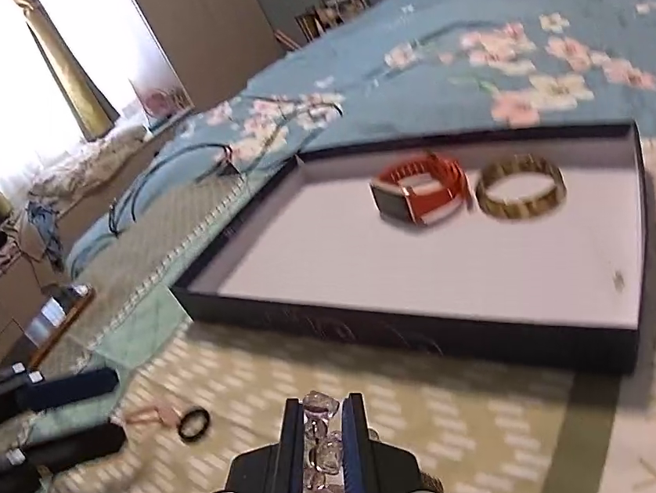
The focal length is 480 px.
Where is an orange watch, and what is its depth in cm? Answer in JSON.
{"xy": [405, 192], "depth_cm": 30.9}
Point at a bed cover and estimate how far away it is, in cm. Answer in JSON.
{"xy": [592, 16], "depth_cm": 72.7}
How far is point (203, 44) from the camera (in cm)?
239.8
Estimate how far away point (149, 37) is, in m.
2.191
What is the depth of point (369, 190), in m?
0.386
